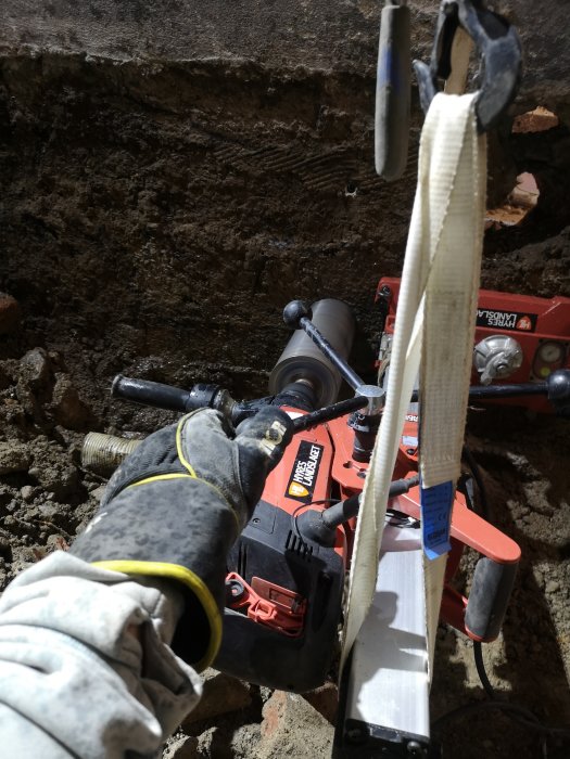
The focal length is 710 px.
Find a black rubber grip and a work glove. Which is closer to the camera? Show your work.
Black rubber grip: at (152, 394), depth ≈ 86.0 cm
Work glove: at (188, 513), depth ≈ 65.9 cm
Comparison: 65.9 < 86.0
Closer to the camera: work glove
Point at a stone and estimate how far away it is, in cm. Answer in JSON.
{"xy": [293, 729], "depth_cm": 102.0}
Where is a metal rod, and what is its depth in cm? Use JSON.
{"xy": [328, 413], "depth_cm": 86.3}
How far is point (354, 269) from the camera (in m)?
1.355
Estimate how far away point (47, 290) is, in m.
1.488
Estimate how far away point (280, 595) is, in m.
0.873
